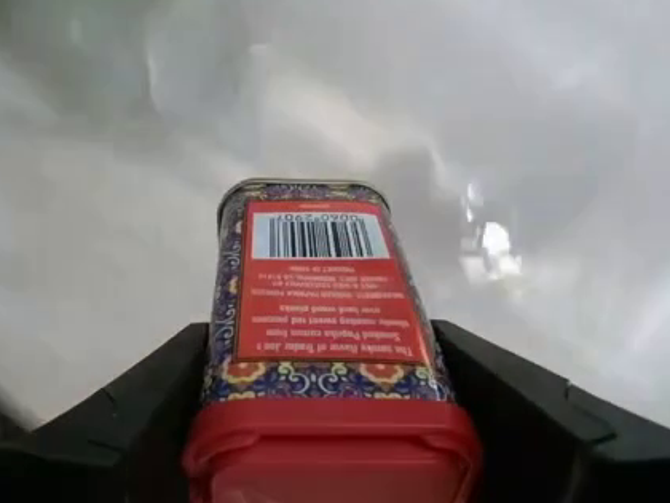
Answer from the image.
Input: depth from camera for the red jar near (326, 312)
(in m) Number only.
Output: 0.088
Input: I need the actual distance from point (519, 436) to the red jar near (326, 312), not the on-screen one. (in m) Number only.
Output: 0.034
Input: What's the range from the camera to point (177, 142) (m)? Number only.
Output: 0.278
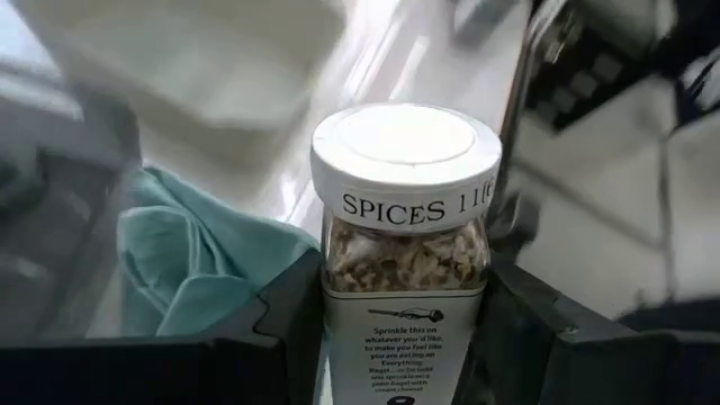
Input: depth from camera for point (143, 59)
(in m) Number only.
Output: 0.297
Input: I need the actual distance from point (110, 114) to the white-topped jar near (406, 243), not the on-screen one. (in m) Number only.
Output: 0.289
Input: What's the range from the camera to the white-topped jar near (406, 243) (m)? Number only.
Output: 0.082
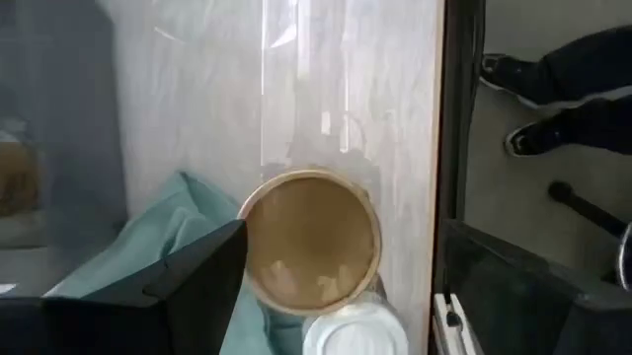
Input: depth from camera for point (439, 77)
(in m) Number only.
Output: 0.241
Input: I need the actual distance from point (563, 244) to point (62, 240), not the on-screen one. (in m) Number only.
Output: 1.344
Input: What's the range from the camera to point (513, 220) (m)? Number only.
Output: 1.074
